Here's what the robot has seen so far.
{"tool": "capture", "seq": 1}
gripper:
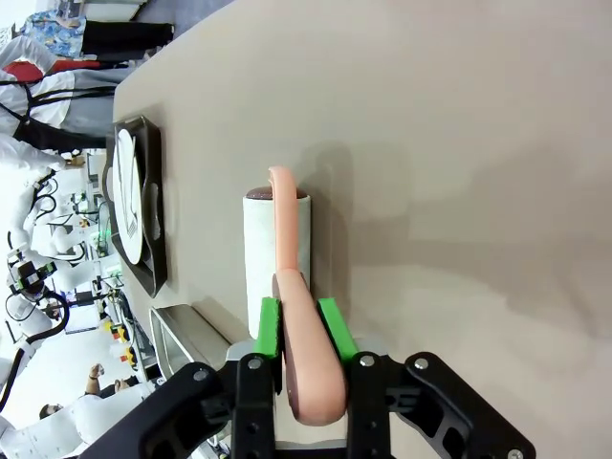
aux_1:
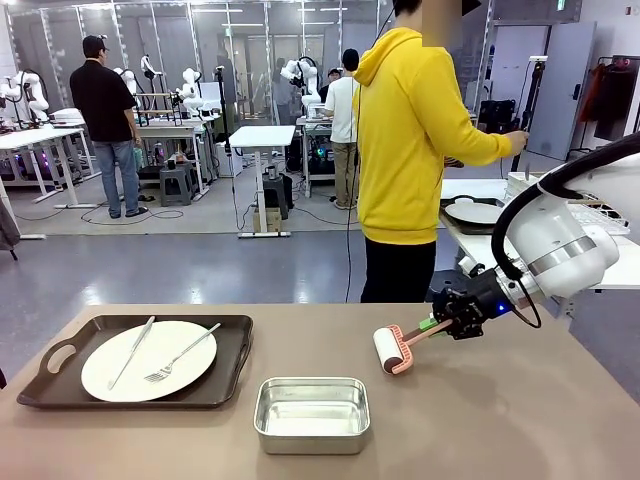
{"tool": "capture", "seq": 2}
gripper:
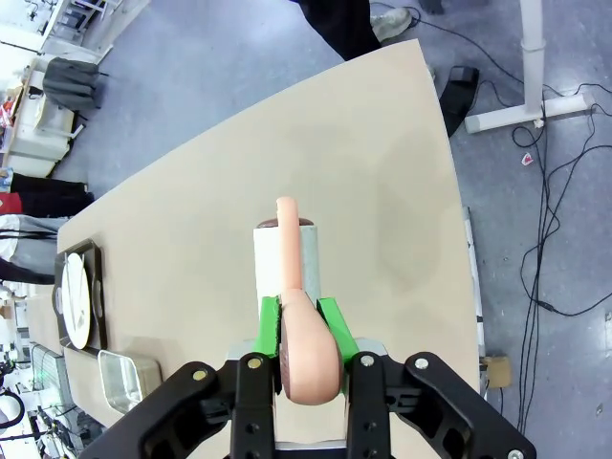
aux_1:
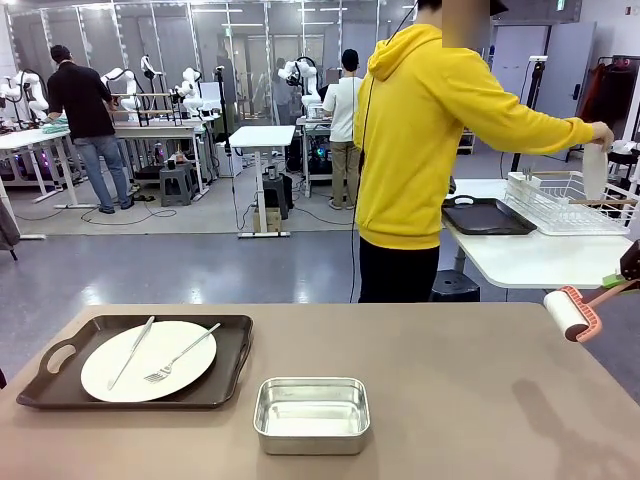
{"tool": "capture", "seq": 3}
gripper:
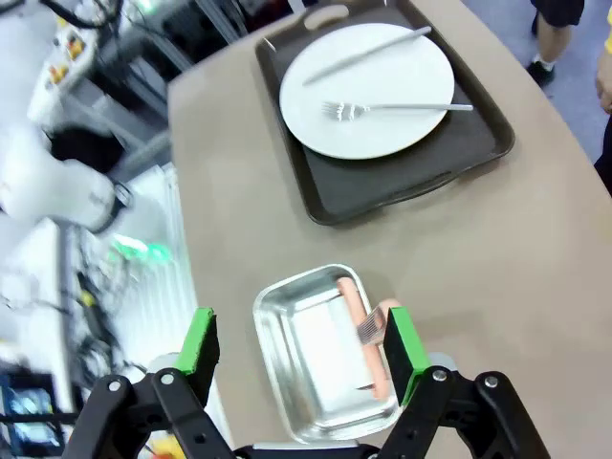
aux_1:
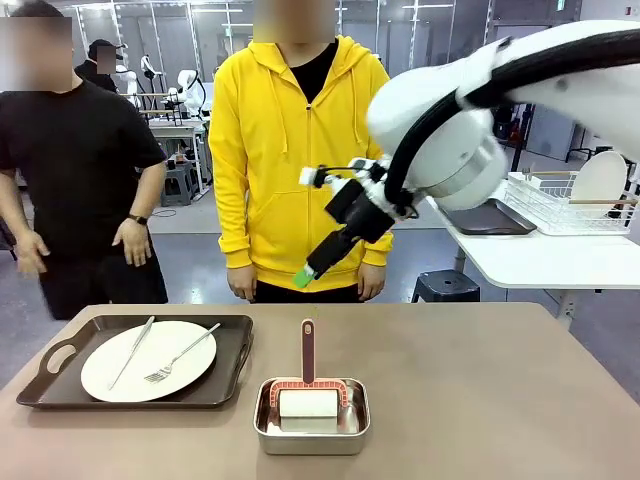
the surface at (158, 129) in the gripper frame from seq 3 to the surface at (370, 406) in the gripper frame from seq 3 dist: 2.011 m
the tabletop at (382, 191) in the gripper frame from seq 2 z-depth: 0.352 m
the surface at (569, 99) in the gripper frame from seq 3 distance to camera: 1.159 m
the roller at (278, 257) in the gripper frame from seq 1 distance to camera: 0.176 m
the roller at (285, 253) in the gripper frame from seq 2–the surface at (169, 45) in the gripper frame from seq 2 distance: 2.858 m
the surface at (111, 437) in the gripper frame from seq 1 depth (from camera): 0.070 m
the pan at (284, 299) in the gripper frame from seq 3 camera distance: 0.417 m
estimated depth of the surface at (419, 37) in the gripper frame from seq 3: 0.452 m
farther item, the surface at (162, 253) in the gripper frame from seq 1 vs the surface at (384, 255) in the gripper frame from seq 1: the surface at (162, 253) in the gripper frame from seq 1
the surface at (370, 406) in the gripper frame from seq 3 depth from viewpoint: 0.359 m
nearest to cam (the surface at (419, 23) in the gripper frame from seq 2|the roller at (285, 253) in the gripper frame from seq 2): the roller at (285, 253) in the gripper frame from seq 2
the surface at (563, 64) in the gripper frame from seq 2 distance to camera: 0.883 m
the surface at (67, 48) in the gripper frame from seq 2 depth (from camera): 3.036 m
